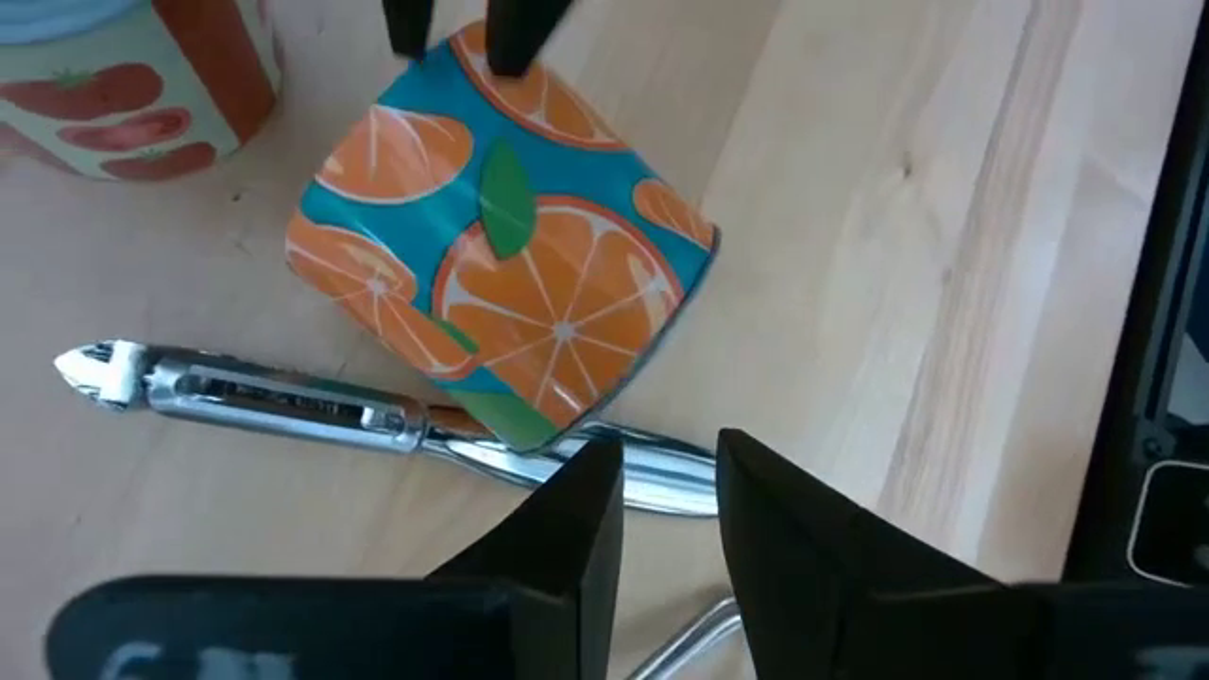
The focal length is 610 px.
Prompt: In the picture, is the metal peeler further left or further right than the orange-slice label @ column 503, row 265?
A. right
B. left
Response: B. left

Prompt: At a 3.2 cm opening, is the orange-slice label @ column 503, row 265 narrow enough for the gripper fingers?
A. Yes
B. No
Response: B. No

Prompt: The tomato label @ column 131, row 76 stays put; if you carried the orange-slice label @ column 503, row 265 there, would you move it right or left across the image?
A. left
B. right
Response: A. left

